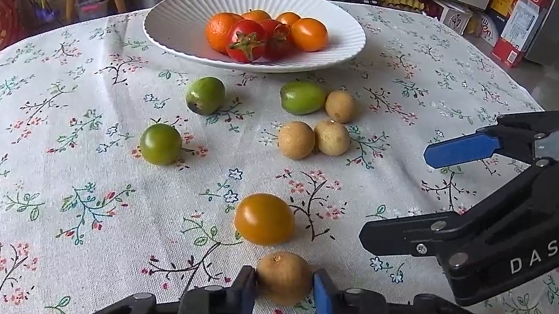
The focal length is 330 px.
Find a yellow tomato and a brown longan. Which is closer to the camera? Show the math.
Yellow tomato: at (265, 219), depth ~ 16.6 cm
Brown longan: at (285, 277), depth ~ 14.3 cm
Comparison: 14.3 < 16.6
Closer: brown longan
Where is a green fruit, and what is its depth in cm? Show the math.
Location: (302, 97)
Opposite edges: (280, 98), (326, 98)
Size in pixels = 326 - 280 = 46 px
True size ~ 3.5 cm
Distance = focal length * true size / size in pixels = 330 * 3.5 / 46 = 25.1 cm
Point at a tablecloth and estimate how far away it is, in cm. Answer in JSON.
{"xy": [51, 185], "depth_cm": 17.9}
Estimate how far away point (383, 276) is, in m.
0.18
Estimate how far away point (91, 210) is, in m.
0.17
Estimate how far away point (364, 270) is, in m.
0.18
